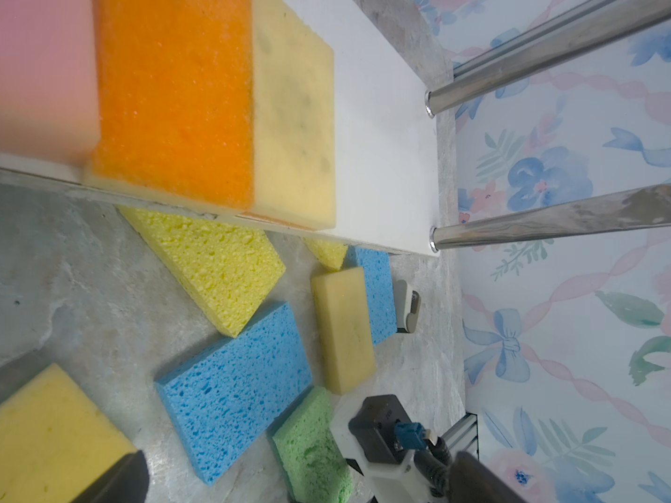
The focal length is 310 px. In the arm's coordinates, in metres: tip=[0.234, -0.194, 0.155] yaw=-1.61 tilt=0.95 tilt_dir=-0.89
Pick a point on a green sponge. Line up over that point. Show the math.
Green sponge: pixel (319, 477)
Where the gripper would land: (130, 391)
Error right in the image ~ 0.162 m
Error up in the image ~ -0.095 m
Image right, in the arm's axes = (cos(yaw), sin(yaw)) = (cos(-1.61), sin(-1.61)) = (-0.039, -0.999)
Image up, in the arm's axes = (-sin(yaw), cos(yaw)) = (0.999, -0.039)
Move = error right * image right + error up * image up = 0.162 * (-0.039, -0.999) + (-0.095) * (0.999, -0.039) = (-0.101, -0.158) m
Goal = tip + move = (0.234, -0.194) + (-0.101, -0.158) = (0.133, -0.352) m
Distance to move = sqrt((-0.101)**2 + (-0.158)**2) = 0.188 m
Lined up before the move (within 0.02 m)? 0.188 >= 0.02, so no
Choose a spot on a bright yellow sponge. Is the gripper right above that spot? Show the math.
Bright yellow sponge: pixel (225, 262)
Where the gripper would land: (130, 391)
Error right in the image ~ 0.054 m
Error up in the image ~ 0.079 m
Image right, in the arm's axes = (cos(yaw), sin(yaw)) = (cos(-1.61), sin(-1.61)) = (-0.039, -0.999)
Image up, in the arm's axes = (-sin(yaw), cos(yaw)) = (0.999, -0.039)
Move = error right * image right + error up * image up = 0.054 * (-0.039, -0.999) + 0.079 * (0.999, -0.039) = (0.077, -0.057) m
Goal = tip + move = (0.234, -0.194) + (0.077, -0.057) = (0.311, -0.251) m
Distance to move = sqrt(0.077**2 + (-0.057)**2) = 0.096 m
Lined up (within 0.02 m)? 0.096 >= 0.02, so no
